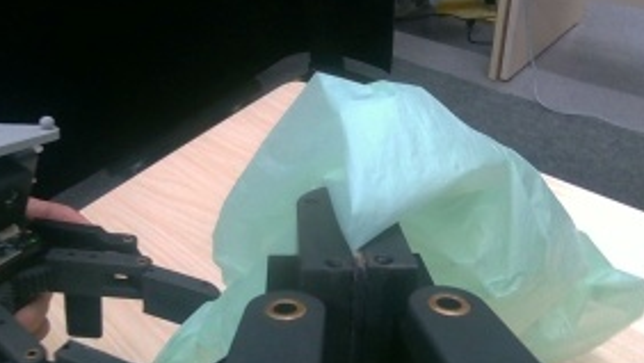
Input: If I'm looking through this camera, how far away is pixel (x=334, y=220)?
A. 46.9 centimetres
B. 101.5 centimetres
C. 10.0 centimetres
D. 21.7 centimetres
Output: C
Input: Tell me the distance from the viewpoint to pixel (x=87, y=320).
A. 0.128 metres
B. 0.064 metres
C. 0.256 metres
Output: C
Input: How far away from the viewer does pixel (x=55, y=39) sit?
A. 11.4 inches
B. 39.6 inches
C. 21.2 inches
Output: B
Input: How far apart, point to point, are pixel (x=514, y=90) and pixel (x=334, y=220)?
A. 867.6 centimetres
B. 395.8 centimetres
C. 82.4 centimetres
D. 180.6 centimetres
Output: D
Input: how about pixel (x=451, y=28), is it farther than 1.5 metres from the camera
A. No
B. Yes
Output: B
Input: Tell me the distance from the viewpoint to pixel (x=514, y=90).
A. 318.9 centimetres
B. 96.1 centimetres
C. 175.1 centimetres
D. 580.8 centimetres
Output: C
